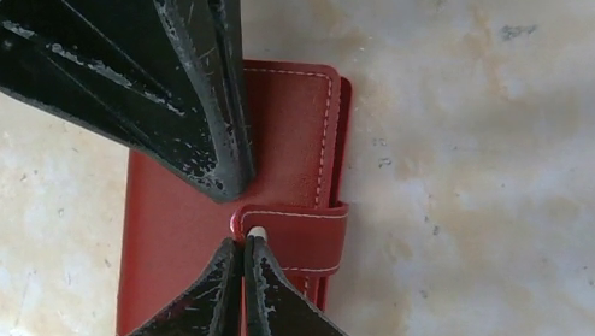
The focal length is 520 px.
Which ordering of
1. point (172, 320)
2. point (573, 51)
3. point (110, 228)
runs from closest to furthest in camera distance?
point (172, 320) < point (573, 51) < point (110, 228)

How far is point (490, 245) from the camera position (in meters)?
0.175

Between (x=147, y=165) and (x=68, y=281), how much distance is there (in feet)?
0.238

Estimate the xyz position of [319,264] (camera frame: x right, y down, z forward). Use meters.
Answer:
(0.006, 0.029, 0.158)

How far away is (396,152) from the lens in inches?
7.03

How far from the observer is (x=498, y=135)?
17.2cm

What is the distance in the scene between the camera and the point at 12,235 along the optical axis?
0.211 meters

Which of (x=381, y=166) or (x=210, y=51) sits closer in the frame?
(x=210, y=51)

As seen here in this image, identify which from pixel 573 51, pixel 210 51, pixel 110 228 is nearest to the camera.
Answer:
pixel 210 51

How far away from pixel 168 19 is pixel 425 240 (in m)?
0.116

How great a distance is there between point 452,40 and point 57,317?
186mm

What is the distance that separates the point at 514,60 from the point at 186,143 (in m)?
0.106

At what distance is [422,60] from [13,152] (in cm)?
16.5

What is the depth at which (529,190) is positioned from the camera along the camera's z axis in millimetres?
171

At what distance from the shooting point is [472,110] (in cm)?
17.3

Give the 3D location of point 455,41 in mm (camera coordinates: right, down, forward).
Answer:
(51, -41, 173)

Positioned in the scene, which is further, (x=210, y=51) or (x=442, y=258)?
(x=442, y=258)

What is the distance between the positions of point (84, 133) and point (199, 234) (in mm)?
72

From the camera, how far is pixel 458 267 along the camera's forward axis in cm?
17.7

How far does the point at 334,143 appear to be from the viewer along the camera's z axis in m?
0.160

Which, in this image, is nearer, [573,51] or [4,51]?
[4,51]

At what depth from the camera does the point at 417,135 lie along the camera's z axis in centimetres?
17.7

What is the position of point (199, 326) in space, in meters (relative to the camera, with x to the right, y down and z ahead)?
(-0.016, 0.026, 0.083)
